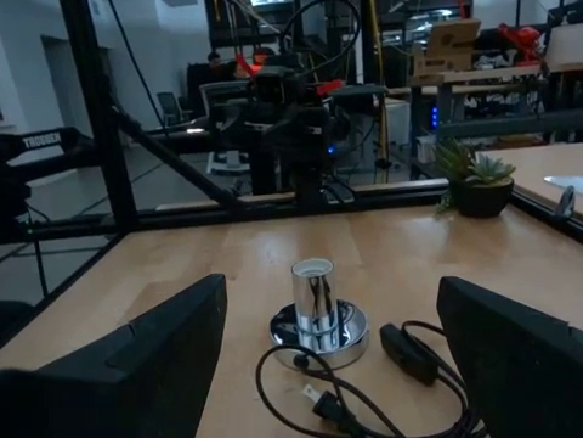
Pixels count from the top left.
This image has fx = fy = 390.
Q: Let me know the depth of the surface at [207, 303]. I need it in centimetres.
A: It's roughly 8.9 cm from the lens.
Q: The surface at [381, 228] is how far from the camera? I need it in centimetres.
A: The depth is 64.9 cm.
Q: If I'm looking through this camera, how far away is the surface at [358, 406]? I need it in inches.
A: Estimated at 11.6 in.
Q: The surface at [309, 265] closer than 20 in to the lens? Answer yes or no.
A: yes
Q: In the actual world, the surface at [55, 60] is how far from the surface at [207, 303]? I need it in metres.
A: Estimated: 5.438 m.
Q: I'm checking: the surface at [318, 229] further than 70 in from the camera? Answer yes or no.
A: no
